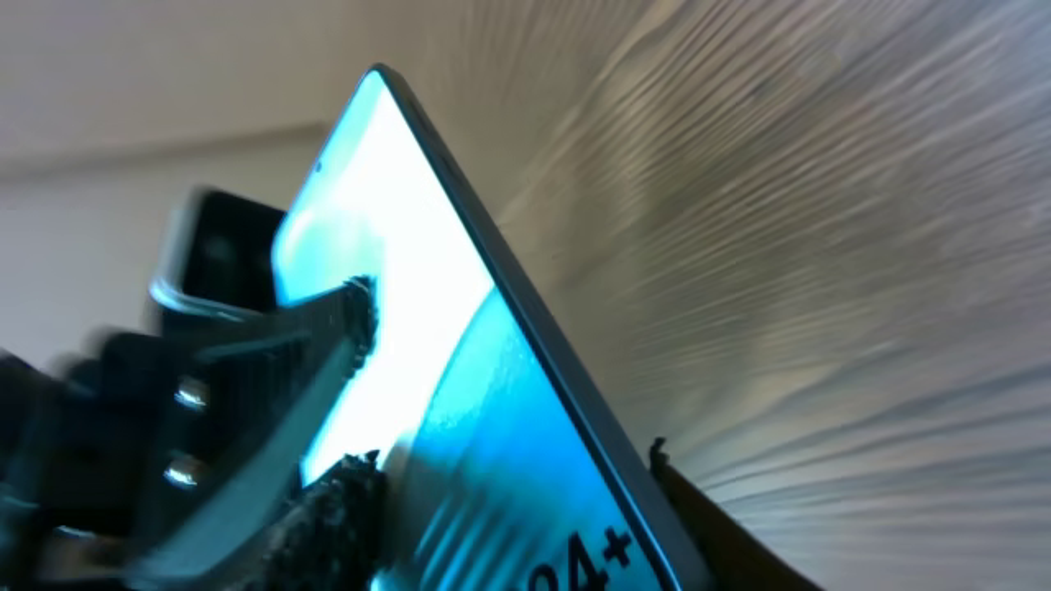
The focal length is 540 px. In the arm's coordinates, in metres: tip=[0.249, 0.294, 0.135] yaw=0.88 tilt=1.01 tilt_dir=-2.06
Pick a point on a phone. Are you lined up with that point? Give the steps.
Phone: at (495, 394)
Going straight down, the gripper lands at: (936, 258)
Error right in the image ≈ -0.003 m
Error up in the image ≈ 0.024 m (as if seen from straight overhead; perspective puts the point's pixel below the landing spot)
Image right, in the arm's axes = (cos(yaw), sin(yaw)) = (cos(0.88), sin(0.88)) = (0.637, 0.771)
Image up, in the arm's axes = (-sin(yaw), cos(yaw)) = (-0.771, 0.637)
Move = error right * image right + error up * image up = -0.003 * (0.637, 0.771) + 0.024 * (-0.771, 0.637) = (-0.020, 0.013) m
Target = tip + move = (0.249, 0.294) + (-0.020, 0.013) = (0.229, 0.307) m
Length of the move = sqrt((-0.020)^2 + 0.013^2) = 0.024 m
Lined up (within 0.02 m)? 0.024 >= 0.02, so no
